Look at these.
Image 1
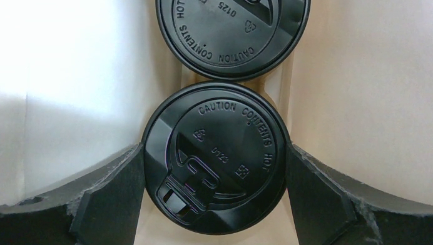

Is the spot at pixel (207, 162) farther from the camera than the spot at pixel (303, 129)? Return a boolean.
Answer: False
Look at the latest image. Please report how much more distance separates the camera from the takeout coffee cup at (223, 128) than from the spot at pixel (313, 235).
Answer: 29mm
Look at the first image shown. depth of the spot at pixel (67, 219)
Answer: 69mm
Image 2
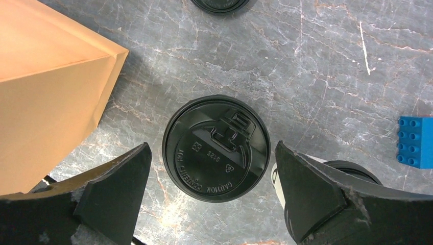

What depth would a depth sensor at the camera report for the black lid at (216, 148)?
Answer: 177mm
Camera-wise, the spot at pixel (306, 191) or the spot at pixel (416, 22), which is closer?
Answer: The spot at pixel (306, 191)
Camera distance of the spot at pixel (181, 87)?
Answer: 285mm
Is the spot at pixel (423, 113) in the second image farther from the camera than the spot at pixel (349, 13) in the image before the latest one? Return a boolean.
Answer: True
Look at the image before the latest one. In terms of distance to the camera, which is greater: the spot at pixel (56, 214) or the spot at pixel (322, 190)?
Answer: The spot at pixel (322, 190)
